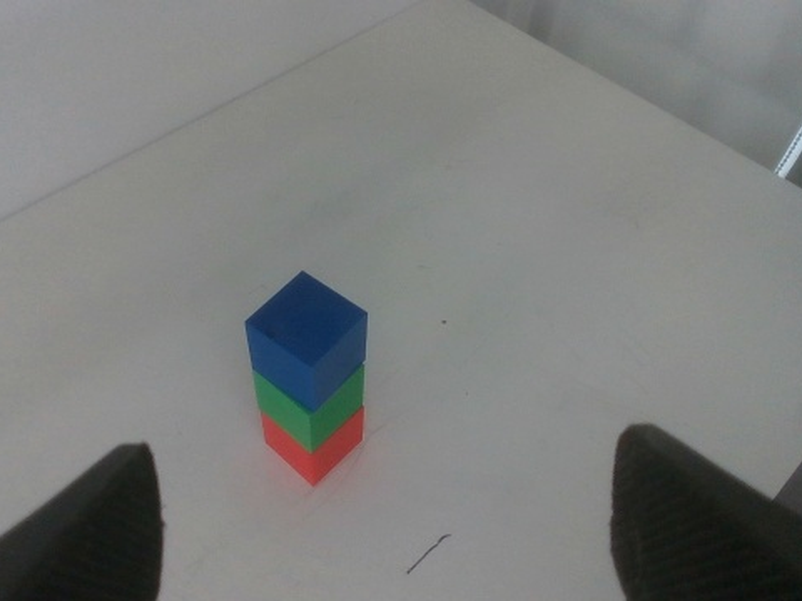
<question>Width across the blue cube at (308, 324), please.</question>
<answer>6.9 centimeters</answer>
<question>Depth estimate for the blue cube at (308, 324), please.</question>
<answer>41.9 centimeters</answer>
